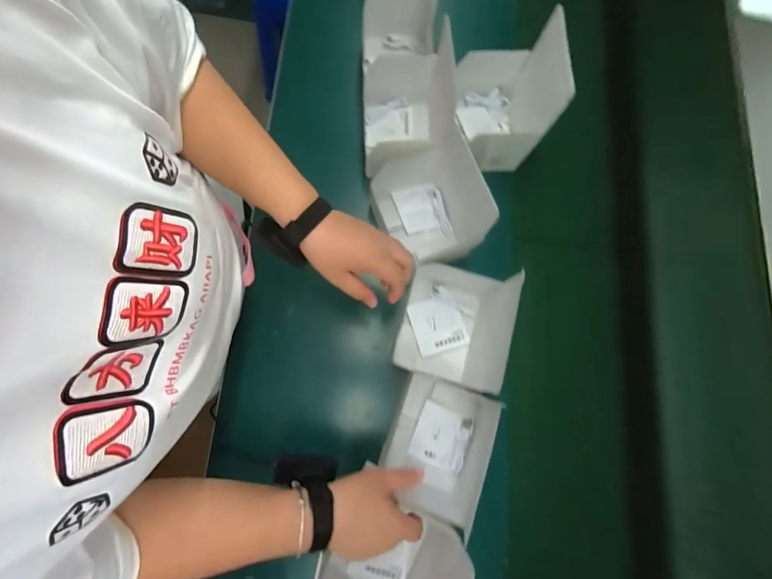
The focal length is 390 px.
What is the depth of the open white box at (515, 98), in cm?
61.7
